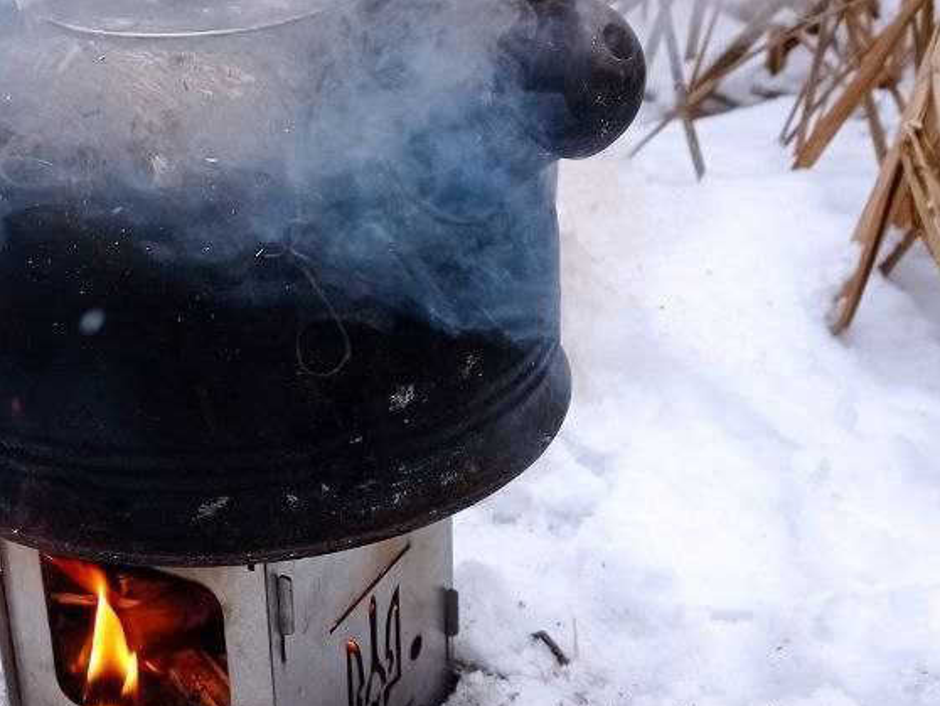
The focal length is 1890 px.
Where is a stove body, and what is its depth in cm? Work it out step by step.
Position in the image: (282, 681)
Endpoints: (9, 701), (448, 663)
Size in pixels = √((448 - 9)² + (701 - 663)²) = 441 px
Actual size ≈ 14.8 cm
Distance from the camera = focal length × actual size / size in pixels = 1890 × 14.8 / 441 = 63.4 cm
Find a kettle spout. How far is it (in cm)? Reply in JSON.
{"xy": [575, 46], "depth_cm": 45.6}
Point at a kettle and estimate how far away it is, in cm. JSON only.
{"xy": [224, 182], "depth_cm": 47.7}
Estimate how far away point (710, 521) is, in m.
0.77
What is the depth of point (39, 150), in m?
0.49
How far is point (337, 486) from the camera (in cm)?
49.7
